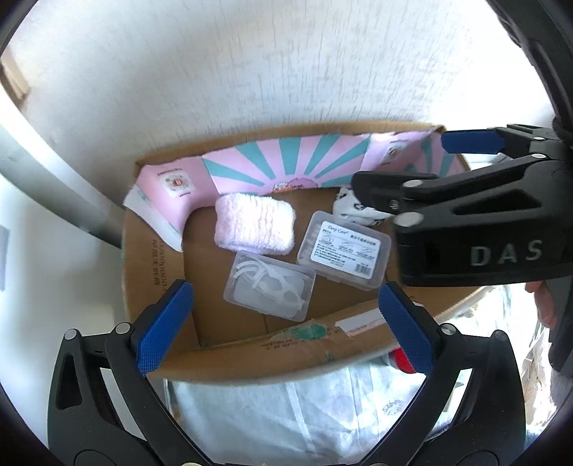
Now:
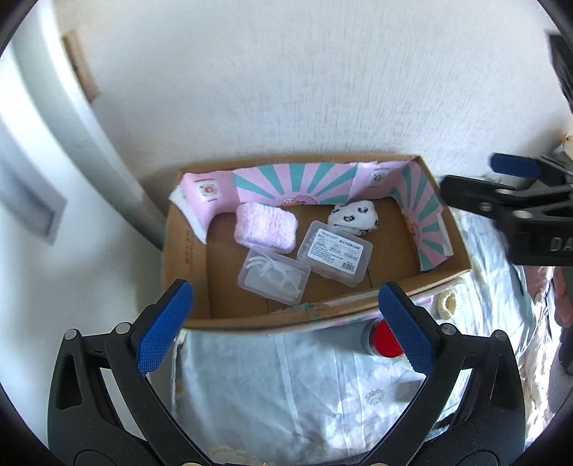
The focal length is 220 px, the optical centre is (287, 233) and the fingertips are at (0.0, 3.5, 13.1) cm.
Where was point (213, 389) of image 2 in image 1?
[213, 414]
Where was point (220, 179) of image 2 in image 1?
[189, 168]
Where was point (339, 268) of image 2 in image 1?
[352, 272]
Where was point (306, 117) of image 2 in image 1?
[299, 73]
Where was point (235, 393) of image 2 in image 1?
[237, 417]
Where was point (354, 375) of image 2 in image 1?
[371, 389]
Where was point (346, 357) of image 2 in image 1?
[362, 372]
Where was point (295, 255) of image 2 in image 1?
[295, 258]
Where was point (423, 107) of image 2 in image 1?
[449, 65]
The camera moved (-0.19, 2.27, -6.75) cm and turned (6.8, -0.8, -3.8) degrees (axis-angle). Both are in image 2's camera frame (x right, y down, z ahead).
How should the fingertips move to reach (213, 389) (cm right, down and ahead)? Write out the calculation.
Same point in image 1: (213, 414)
Lens distortion: too large to triangulate
Depth by eye ≈ 22.7 cm
Right of the camera ≈ -9.9 cm
Down from the camera ≈ 20.8 cm
From the fingertips = (right, down, depth) - fingertips = (-9.9, 20.8, 22.7) - (0.0, 3.5, 13.1) = (-9.9, 17.3, 9.6) cm
Between the fingers? no
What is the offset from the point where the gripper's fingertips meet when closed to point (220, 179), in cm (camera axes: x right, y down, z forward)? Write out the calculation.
Same point in image 1: (189, 168)
Lens distortion: too large to triangulate
Depth by eye ≈ 25.7 cm
Right of the camera ≈ -8.3 cm
Down from the camera ≈ -6.6 cm
From the fingertips = (right, down, depth) - fingertips = (-8.3, -6.6, 25.7) - (0.0, 3.5, 13.1) = (-8.3, -10.1, 12.6) cm
Between the fingers? no
